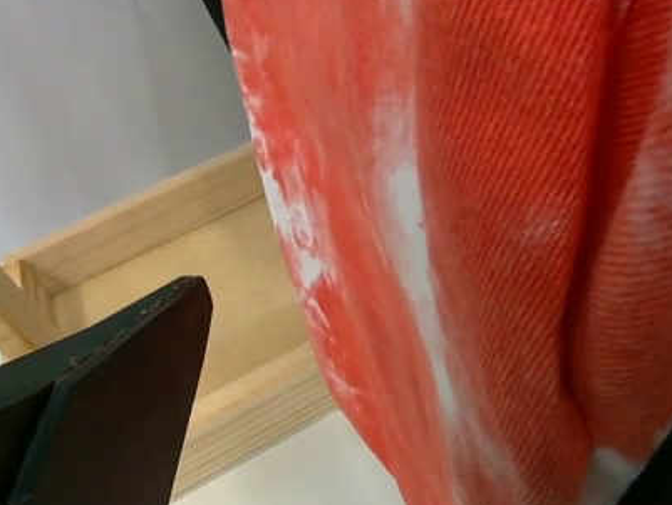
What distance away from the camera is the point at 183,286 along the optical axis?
0.140 meters

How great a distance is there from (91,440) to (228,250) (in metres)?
0.434

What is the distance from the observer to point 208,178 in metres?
0.538

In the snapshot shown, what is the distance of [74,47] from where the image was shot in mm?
509

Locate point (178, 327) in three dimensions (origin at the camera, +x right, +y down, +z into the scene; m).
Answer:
(-0.031, 0.015, 0.134)

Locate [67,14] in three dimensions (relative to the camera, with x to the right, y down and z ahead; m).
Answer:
(-0.202, -0.180, 0.494)

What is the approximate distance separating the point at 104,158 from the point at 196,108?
0.089 metres

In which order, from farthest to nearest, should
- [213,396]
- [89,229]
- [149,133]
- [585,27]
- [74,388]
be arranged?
[149,133]
[89,229]
[213,396]
[74,388]
[585,27]

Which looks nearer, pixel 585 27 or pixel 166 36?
pixel 585 27

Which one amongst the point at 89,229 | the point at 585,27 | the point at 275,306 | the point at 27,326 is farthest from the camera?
the point at 89,229

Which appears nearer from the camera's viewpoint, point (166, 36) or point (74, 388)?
point (74, 388)

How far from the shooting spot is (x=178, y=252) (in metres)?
0.541

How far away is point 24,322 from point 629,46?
42.0 cm

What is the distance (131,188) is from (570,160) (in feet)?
1.878

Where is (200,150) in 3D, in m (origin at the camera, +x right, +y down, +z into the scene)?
(-0.124, -0.095, 0.608)

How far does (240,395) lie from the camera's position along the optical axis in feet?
1.219

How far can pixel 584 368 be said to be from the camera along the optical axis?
7.7cm

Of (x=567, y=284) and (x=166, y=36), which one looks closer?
(x=567, y=284)

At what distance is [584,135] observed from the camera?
2.52 inches

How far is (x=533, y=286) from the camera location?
0.242ft

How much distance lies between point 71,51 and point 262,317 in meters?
0.257

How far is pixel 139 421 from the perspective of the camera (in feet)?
0.378
